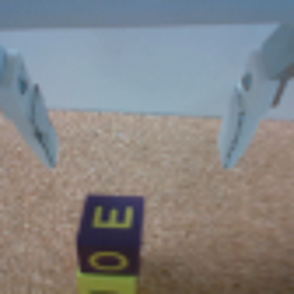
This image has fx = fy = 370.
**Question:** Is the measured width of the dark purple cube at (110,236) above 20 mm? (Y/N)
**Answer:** Y

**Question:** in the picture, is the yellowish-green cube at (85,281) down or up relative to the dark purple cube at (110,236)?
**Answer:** down

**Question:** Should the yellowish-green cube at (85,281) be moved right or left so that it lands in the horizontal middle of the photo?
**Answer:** right

